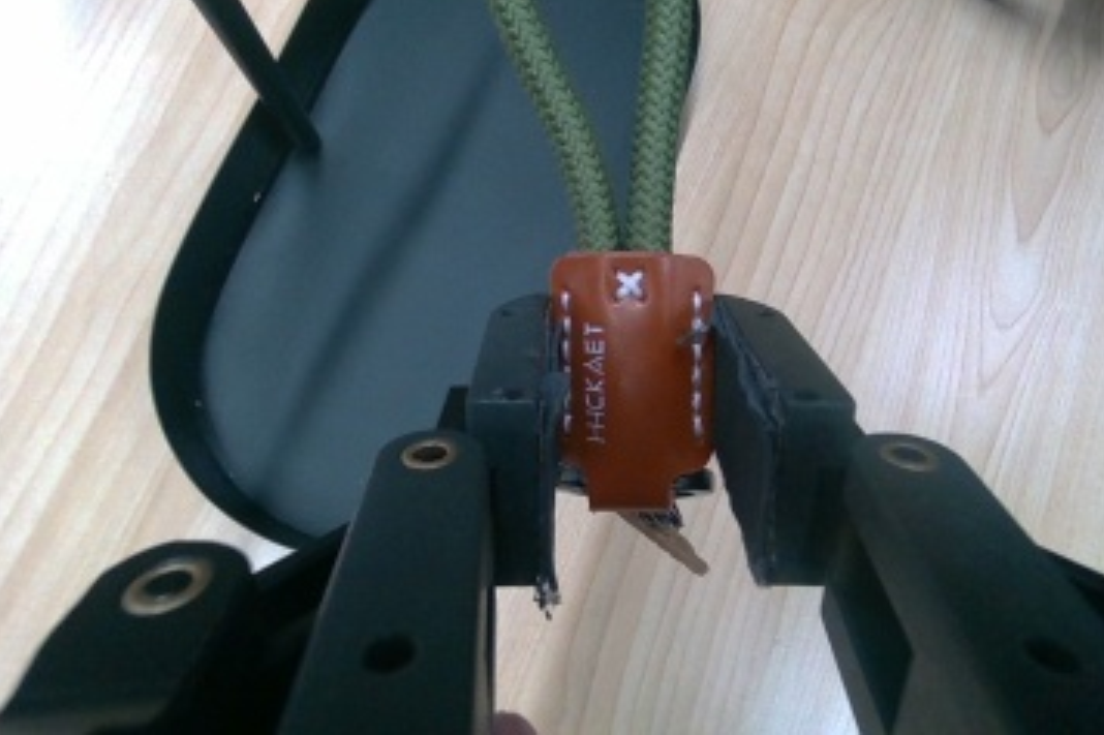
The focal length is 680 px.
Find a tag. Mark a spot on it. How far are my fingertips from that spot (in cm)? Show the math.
Where the fingertips would meet: pixel (619, 334), depth ≈ 10.8 cm
Tag: pixel (631, 296), depth ≈ 9.7 cm
Forward = object depth - fingertip depth = 9.7 - 10.8 = -1.1 cm
Right of the fingertips ≈ 0.1 cm
Down from the fingertips ≈ -0.5 cm
Distance = sqrt(forward^2 + right^2 + down^2) = sqrt((-1.1)^2 + 0.1^2 + (-0.5)^2) = 1.2 cm
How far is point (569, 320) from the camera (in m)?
0.10
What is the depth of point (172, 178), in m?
0.28
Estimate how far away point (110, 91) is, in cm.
28.6
